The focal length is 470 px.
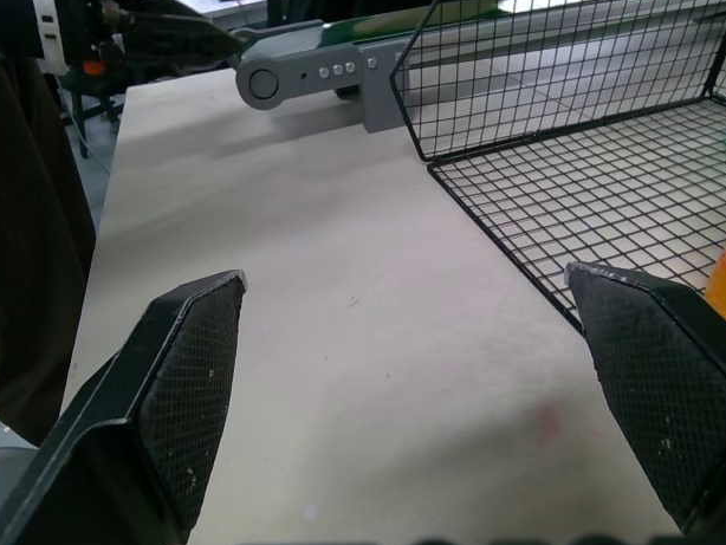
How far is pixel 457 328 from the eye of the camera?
0.22 meters

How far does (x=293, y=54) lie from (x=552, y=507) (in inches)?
12.90

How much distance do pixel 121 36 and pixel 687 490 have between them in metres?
0.36

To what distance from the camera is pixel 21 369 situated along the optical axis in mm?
786

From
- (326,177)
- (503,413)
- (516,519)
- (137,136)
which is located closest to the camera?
(516,519)

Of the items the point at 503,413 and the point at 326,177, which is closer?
the point at 503,413

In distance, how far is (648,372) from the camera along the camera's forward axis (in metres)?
0.07

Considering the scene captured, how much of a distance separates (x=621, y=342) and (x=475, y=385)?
118 millimetres

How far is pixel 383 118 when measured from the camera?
394 mm

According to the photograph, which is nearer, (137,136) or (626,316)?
(626,316)

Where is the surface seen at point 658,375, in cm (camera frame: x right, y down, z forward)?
(4.6, 1.6, 7.3)

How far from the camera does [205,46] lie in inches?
13.16

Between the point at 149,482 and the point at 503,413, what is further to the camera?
the point at 503,413

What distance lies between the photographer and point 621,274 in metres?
0.09

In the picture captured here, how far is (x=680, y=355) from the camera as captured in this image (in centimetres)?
6.8

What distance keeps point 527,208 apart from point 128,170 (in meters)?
0.32

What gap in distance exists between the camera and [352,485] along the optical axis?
0.547 feet

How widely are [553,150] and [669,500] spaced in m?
0.32

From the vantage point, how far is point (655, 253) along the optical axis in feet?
0.83

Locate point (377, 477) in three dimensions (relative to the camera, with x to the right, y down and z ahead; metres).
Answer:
(0.005, 0.074, 0.168)

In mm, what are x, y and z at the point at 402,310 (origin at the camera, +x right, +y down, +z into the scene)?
(20, 19, 234)

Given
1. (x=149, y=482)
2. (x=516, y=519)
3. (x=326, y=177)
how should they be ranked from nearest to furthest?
(x=149, y=482) < (x=516, y=519) < (x=326, y=177)

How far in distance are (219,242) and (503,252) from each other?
0.17 meters
